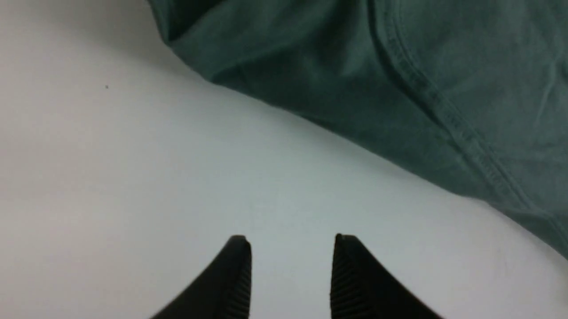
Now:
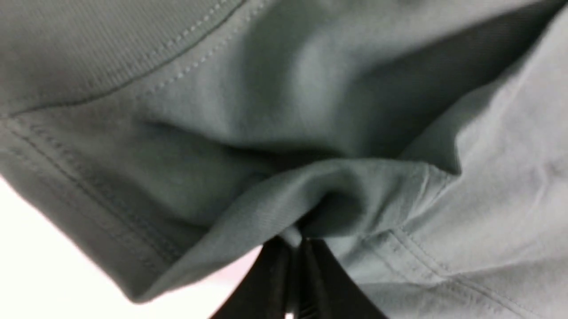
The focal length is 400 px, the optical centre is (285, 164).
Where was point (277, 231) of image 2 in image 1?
moved
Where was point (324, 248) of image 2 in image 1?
on the gripper
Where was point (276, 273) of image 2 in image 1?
on the gripper
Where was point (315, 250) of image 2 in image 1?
on the gripper
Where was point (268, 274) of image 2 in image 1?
on the gripper
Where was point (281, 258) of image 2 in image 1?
on the gripper
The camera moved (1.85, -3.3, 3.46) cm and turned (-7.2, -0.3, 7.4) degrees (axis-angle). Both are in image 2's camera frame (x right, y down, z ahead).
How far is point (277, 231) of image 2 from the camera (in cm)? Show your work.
Same point in image 1: it moved, so can't triangulate
Estimated depth ≈ 10.4 cm
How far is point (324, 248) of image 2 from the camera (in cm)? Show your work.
Same point in image 1: it moves with the camera, so can't triangulate
Estimated depth ≈ 10.5 cm
